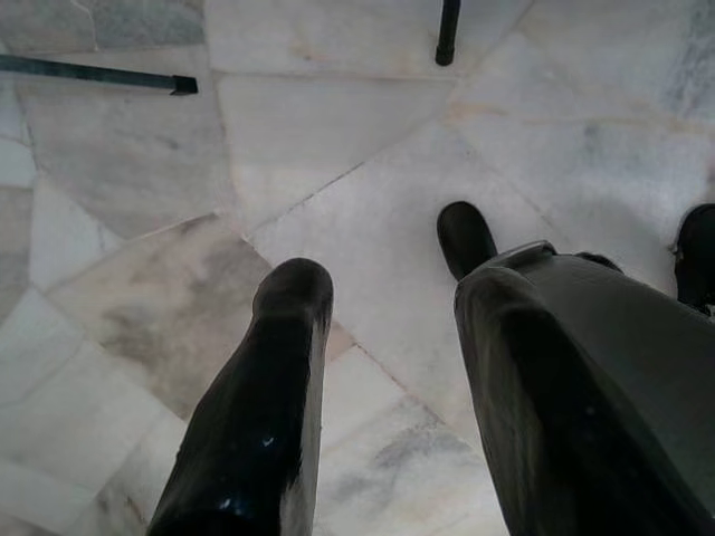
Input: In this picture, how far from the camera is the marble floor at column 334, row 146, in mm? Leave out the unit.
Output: 639
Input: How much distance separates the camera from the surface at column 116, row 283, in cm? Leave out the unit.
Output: 71.7
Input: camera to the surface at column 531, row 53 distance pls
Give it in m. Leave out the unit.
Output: 0.593
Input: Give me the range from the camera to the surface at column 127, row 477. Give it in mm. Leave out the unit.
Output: 800
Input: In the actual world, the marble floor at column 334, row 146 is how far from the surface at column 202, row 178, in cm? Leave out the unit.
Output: 20.3
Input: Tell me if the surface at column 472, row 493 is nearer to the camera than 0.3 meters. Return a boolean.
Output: false
